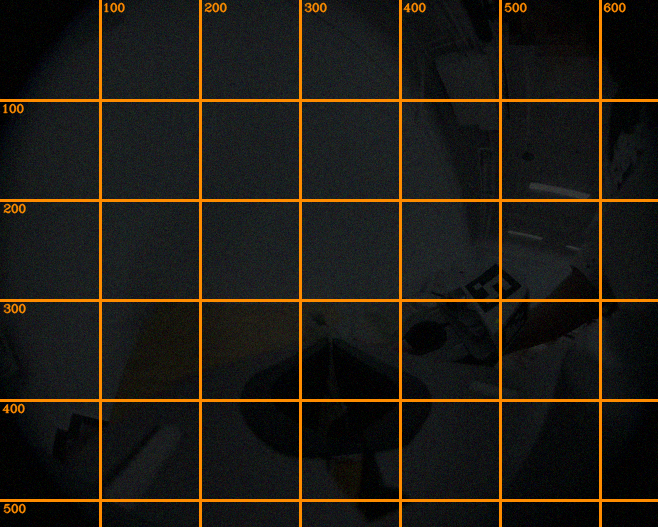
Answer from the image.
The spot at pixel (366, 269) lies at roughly 79cm from the camera.
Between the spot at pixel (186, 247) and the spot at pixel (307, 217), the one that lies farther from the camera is the spot at pixel (307, 217).
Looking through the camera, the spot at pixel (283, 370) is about 6cm away.
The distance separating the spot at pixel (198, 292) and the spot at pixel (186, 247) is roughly 13cm.
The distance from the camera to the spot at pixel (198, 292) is 36cm.
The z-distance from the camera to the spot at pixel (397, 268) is 100cm.
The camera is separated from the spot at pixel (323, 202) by 55cm.
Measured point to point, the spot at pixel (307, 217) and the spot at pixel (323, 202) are 9cm apart.
